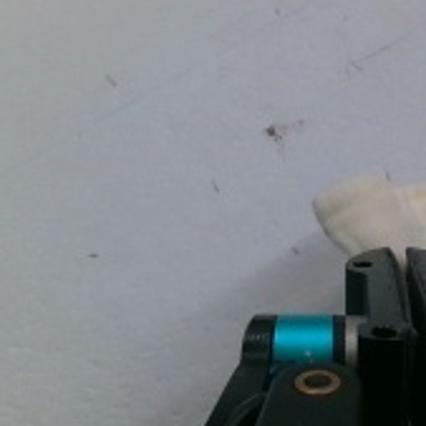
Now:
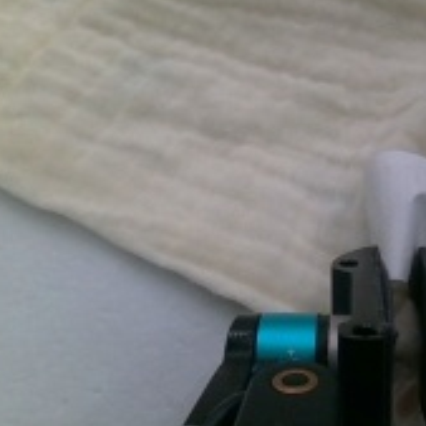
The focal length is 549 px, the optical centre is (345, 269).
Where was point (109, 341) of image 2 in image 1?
hidden
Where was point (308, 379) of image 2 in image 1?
on the gripper
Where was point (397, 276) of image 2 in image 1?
out of view
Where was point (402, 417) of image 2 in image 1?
out of view
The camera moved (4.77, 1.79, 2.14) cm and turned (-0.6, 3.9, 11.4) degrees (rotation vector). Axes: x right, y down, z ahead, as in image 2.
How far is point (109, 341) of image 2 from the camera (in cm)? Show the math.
Match in image 1: hidden, so can't triangulate
Depth ≈ 11.5 cm
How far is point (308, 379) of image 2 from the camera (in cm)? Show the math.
Match in image 1: it moves with the camera, so can't triangulate
Depth ≈ 7.1 cm
